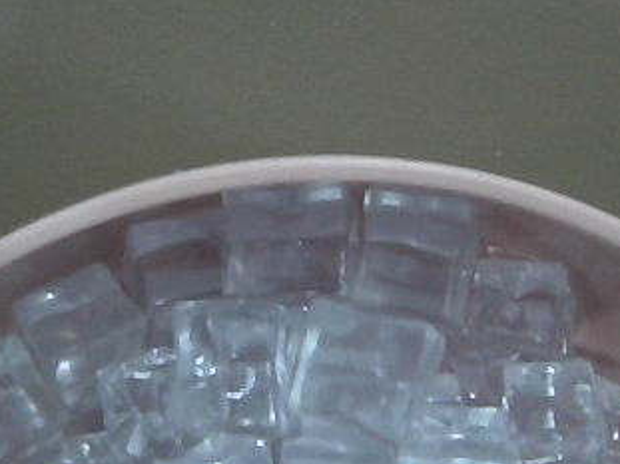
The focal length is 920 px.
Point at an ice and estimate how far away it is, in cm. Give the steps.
Location: (292, 233)
Edges: (228, 240), (353, 240)
Size in the image = 353 - 228 = 125 px
True size: about 2.5 cm
Depth = focal length * true size / size in the image = 920 * 2.5 / 125 = 18.4 cm
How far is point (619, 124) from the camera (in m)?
0.234
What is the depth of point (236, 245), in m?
0.179
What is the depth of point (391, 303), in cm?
17.3
